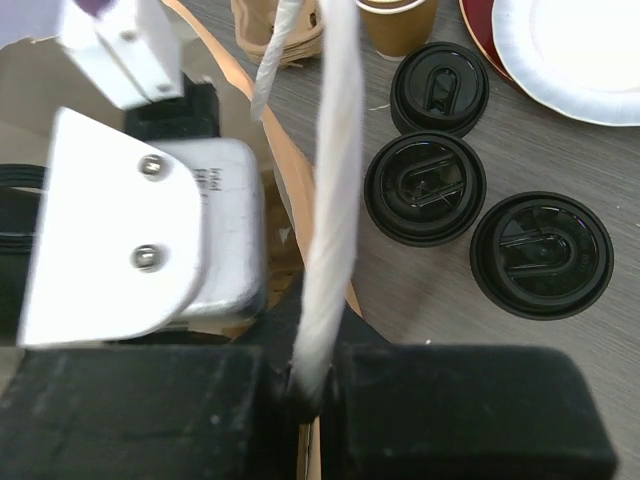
farther from camera: pixel (439, 286) or pixel (425, 240)? Pixel (439, 286)
what is distance of pixel (482, 152) to the camera
(in m) 0.37 m
please estimate depth for pixel (85, 225)
(in m) 0.08 m
How far into the scene is pixel (585, 235), counting from the camera (m)? 0.25 m
how far away is pixel (429, 121) from the camera in this shot
(in m) 0.35 m
